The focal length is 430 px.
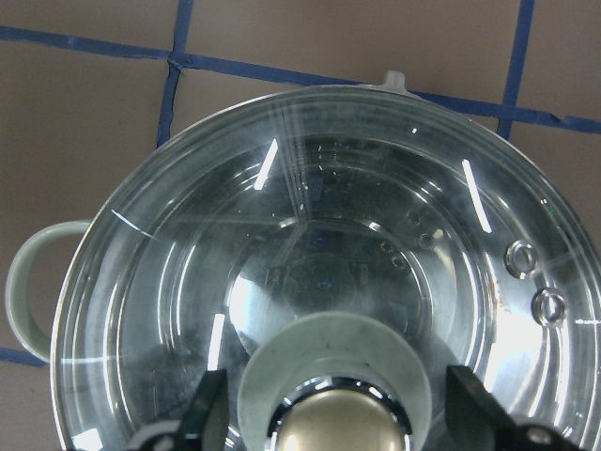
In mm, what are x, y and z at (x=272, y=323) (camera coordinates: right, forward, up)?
(-15, 189, -44)

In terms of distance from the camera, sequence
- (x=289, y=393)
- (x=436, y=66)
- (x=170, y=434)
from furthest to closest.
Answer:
(x=436, y=66) > (x=289, y=393) > (x=170, y=434)

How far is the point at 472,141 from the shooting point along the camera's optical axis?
0.169m

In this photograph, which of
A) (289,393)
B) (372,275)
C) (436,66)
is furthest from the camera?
(436,66)

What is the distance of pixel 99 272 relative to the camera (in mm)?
173

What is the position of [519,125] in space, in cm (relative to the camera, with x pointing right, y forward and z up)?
(15.4, 31.3, 7.0)

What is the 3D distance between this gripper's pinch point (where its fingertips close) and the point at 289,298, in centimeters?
4.3

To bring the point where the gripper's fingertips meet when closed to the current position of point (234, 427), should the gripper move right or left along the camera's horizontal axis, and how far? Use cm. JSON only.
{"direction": "left", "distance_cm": 3.7}

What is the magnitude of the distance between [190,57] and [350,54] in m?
0.115

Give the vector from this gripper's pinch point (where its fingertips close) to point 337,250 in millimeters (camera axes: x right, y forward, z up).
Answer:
(3, 28, 48)

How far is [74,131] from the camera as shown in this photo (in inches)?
12.51

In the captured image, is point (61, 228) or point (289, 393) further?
point (61, 228)

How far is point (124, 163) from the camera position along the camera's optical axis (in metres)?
0.318

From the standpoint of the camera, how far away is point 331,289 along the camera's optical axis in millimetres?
188

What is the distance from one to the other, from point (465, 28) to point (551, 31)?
6.2 cm

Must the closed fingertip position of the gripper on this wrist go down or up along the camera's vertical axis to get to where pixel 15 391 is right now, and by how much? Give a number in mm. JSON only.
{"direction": "down", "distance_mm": 69}

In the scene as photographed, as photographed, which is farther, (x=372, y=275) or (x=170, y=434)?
(x=372, y=275)

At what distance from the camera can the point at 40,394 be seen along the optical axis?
1.077ft

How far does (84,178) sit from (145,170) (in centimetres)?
18.3

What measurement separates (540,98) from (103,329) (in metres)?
0.315

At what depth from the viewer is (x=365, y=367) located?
13.5 cm

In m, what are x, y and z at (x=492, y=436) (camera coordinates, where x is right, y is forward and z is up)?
(0.048, 0.111, -0.055)

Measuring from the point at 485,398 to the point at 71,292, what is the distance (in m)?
0.152

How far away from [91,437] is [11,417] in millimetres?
217

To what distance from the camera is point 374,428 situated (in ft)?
0.402

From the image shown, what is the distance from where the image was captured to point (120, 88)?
315mm

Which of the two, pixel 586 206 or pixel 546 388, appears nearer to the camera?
pixel 546 388
